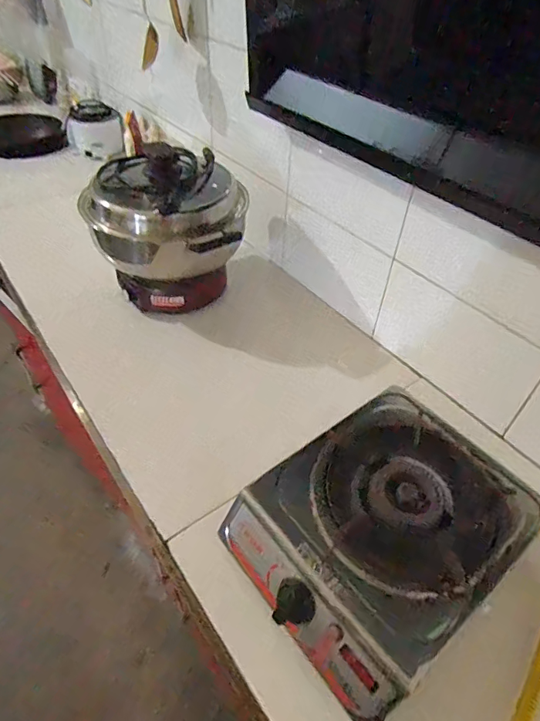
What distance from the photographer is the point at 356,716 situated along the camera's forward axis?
0.492 m

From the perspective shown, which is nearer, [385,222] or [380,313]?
[385,222]

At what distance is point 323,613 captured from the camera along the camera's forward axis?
530mm

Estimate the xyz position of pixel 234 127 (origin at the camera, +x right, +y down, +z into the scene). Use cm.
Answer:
(-9.2, -59.8, 115.5)

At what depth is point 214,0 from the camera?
0.990 meters

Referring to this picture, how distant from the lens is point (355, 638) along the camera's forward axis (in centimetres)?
50.7

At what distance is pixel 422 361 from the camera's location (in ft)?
3.073

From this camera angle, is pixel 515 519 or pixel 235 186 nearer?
pixel 515 519

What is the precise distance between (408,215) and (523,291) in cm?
23.9

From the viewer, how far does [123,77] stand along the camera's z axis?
5.067 feet

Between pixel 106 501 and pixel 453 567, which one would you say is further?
pixel 106 501

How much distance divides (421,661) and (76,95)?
6.783 feet

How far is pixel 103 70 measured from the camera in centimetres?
161.0

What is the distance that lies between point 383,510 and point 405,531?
0.120ft

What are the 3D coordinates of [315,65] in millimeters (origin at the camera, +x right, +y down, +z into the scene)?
(83, -532, 810)

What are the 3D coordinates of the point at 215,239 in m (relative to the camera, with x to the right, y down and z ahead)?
(-0.103, -0.229, 0.853)

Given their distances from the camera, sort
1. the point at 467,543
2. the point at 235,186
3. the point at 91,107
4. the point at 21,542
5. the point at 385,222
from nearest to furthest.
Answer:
the point at 21,542 < the point at 467,543 < the point at 385,222 < the point at 235,186 < the point at 91,107

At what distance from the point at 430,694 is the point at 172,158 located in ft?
3.230

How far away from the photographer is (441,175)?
67.9 centimetres

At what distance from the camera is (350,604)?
0.525 m

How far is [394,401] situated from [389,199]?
37.2cm

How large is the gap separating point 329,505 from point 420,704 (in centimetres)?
27.1

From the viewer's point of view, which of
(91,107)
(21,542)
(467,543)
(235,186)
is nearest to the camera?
(21,542)
